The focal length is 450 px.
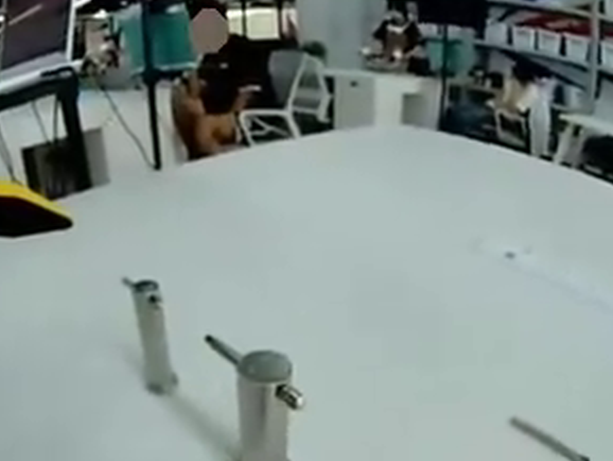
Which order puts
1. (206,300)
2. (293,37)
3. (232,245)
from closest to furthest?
(206,300)
(232,245)
(293,37)

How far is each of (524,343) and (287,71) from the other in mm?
2484

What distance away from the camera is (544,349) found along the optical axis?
0.272 m

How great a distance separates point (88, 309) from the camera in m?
0.290

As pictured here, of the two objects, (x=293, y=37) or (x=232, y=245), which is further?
(x=293, y=37)

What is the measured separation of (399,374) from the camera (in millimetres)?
245

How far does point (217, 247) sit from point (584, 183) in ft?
2.352

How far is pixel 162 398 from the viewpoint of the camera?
0.215 metres

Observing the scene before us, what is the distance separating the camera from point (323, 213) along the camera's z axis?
478 mm

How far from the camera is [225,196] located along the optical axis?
0.522 m

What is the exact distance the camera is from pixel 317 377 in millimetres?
240

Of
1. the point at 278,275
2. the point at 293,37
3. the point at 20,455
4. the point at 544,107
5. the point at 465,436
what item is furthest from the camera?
the point at 293,37

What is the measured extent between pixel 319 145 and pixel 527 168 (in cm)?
39.5

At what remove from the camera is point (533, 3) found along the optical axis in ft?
14.745

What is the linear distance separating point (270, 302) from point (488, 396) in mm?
159

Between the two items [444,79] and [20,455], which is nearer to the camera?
[20,455]

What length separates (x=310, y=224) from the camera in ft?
1.474

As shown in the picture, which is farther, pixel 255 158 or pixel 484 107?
pixel 484 107

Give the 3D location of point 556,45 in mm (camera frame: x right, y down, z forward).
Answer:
(2987, -2229, 4352)

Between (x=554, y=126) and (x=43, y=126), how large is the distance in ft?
15.603

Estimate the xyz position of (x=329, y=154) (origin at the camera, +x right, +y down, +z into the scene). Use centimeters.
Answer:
(4.1, -12.7, 74.5)

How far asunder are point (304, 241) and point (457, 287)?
0.471 feet

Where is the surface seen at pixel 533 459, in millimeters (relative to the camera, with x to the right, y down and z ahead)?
(121, 106, 186)
